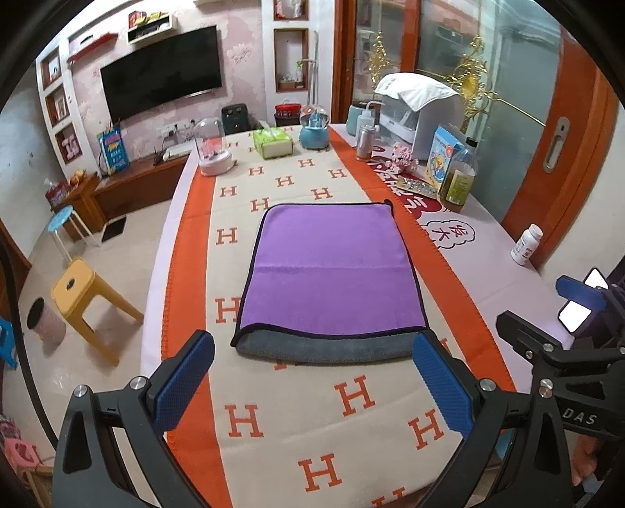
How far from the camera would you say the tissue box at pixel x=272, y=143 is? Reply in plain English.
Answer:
The z-distance from the camera to the tissue box at pixel x=272, y=143 is 65.2 cm.
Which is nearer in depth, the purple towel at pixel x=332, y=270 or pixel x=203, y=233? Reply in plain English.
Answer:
When the purple towel at pixel x=332, y=270 and pixel x=203, y=233 are compared by distance to the camera, the closer is the purple towel at pixel x=332, y=270.
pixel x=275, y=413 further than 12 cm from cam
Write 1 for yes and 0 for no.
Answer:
1
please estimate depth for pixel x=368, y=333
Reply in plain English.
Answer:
Pixel x=368, y=333 has a depth from the camera of 32.2 cm.
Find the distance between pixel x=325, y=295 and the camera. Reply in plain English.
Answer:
The estimated depth of pixel x=325, y=295 from the camera is 37.5 cm.
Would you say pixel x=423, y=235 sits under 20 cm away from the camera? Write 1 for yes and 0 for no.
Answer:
0
